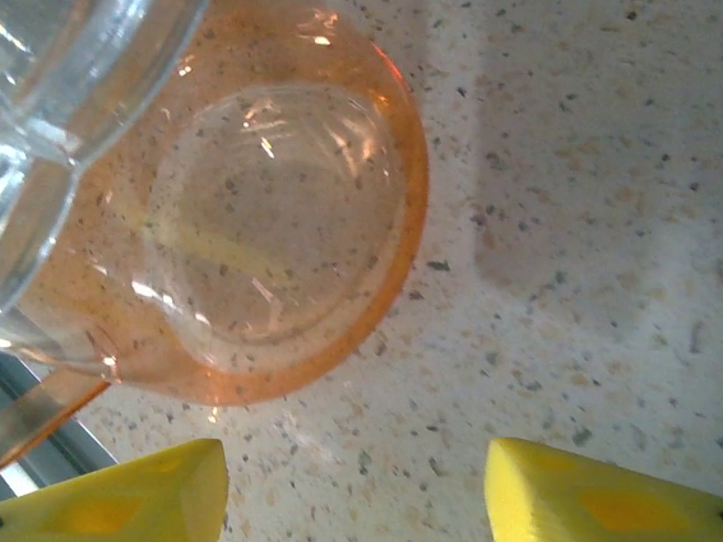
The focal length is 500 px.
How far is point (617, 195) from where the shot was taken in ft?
0.360

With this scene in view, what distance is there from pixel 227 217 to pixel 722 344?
0.125 m

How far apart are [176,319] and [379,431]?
7.1cm

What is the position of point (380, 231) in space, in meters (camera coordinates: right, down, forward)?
(0.005, -0.010, 0.129)

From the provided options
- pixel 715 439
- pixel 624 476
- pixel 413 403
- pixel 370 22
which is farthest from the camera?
pixel 370 22

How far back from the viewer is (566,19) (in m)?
0.122

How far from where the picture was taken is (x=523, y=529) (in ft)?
0.246

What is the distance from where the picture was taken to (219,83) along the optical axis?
16.1cm

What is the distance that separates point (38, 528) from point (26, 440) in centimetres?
6.4

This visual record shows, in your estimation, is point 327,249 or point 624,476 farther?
point 327,249

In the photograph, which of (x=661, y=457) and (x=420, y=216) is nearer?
(x=661, y=457)

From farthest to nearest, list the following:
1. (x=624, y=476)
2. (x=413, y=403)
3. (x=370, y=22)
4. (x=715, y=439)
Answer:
(x=370, y=22)
(x=413, y=403)
(x=715, y=439)
(x=624, y=476)

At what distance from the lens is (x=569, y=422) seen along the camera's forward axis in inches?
4.11

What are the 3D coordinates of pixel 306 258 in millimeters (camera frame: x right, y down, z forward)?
(-15, -3, 135)

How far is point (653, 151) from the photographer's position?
0.109 meters

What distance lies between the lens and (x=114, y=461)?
0.148 meters

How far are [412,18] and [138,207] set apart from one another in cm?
10.4

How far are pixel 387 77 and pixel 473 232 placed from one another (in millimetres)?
51

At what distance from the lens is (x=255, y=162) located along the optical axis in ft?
0.487

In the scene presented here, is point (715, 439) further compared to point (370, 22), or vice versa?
point (370, 22)

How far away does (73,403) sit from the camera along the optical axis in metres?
0.121

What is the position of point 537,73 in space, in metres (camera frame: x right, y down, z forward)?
(0.043, -0.048, 0.122)

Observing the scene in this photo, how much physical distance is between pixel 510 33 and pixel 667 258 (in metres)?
0.067
